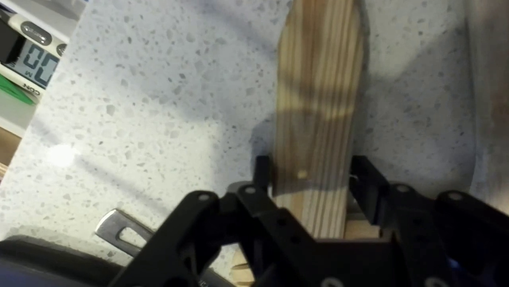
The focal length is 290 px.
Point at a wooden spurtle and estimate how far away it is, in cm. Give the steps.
Location: (315, 95)
Opposite edges: (276, 116), (352, 120)
Size in pixels = √((352 - 276)² + (120 - 116)²) = 76 px
True size ≈ 4.1 cm
Depth = focal length · true size / size in pixels = 290 · 4.1 / 76 = 15.6 cm
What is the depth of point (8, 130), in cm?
25.4
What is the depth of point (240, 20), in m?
0.142
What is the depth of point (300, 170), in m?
0.161
